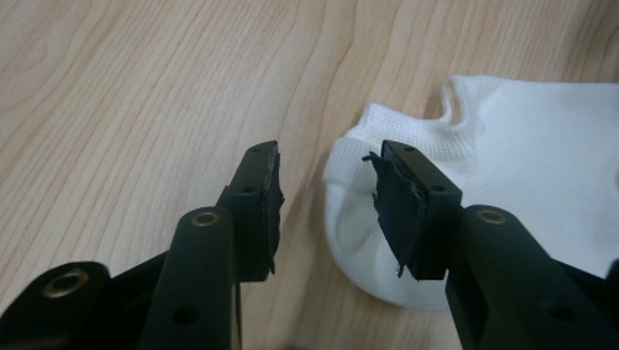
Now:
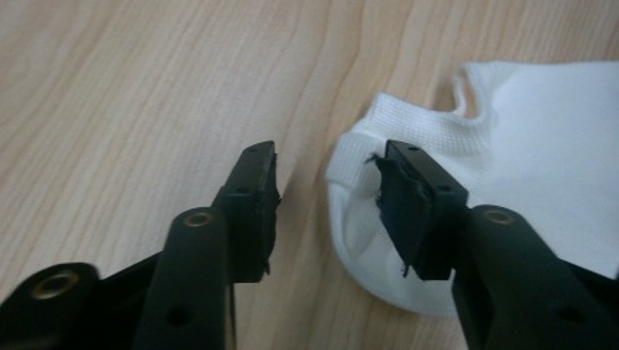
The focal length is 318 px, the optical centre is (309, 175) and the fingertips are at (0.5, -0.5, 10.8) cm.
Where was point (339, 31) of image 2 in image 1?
[335, 23]
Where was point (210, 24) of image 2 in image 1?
[217, 15]
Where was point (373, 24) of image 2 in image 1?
[365, 16]
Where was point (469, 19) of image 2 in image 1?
[447, 32]
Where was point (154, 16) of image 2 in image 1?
[164, 8]
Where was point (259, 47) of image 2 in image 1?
[261, 36]
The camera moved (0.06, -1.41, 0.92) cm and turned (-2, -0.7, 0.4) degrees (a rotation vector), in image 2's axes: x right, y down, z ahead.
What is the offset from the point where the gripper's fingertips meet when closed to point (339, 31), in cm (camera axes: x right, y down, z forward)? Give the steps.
Same point in image 1: (335, 23)
Lens distortion: small
With the camera's turn undone = (335, 23) rotated by (2, 0.7, -0.4) degrees = (338, 9)
Shift in y = 9 - 31 = -22 px
Pixels from centre = 9 - 175 = -166 px
Depth = (focal length * move down - pixels from centre * move ahead) / shift = (318 * (-1.41) - (-166) * 0.92) / (-22) = (-448.38 - (-152.72)) / (-22) = -295.66 / (-22) = 13.4 cm
Right of the camera = (x - centre x) * depth / focal length = (339 - 309) * 13.4 / 318 = 1.3 cm
Down from the camera = (y - centre y) * depth / focal length = (31 - 175) * 13.4 / 318 = -6.1 cm
Offset = (right, down, depth) - fingertips = (1.3, -6.1, 13.4) - (0.5, -0.5, 10.8) = (0.8, -5.6, 2.6) cm
Between the fingers? no
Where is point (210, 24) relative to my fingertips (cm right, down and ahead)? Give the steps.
Same point in image 1: (217, 15)
Lens distortion: small
With the camera's turn undone = (217, 15) rotated by (2, 0.7, -0.4) degrees = (218, 2)
Shift in y = 2 - 24 = -22 px
Pixels from centre = 2 - 175 = -173 px
Depth = (focal length * move down - pixels from centre * move ahead) / shift = (318 * (-1.41) - (-173) * 0.92) / (-22) = (-448.38 - (-159.16)) / (-22) = -289.22 / (-22) = 13.1 cm
Right of the camera = (x - centre x) * depth / focal length = (210 - 309) * 13.1 / 318 = -4.1 cm
Down from the camera = (y - centre y) * depth / focal length = (24 - 175) * 13.1 / 318 = -6.2 cm
Offset = (right, down, depth) - fingertips = (-4.1, -6.2, 13.1) - (0.5, -0.5, 10.8) = (-4.6, -5.7, 2.3) cm
Between the fingers? no
